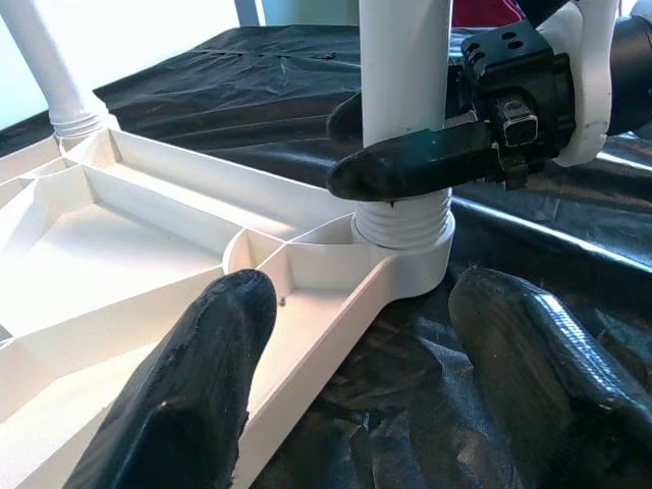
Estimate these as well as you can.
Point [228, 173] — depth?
Approximately 29.5 centimetres

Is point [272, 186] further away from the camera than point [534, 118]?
Yep

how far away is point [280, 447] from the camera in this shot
Approximately 16.8 centimetres

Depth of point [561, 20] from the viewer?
Approximately 15.3 centimetres

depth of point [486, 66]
Approximately 16.2 centimetres

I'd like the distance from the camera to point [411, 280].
Approximately 21.2 centimetres

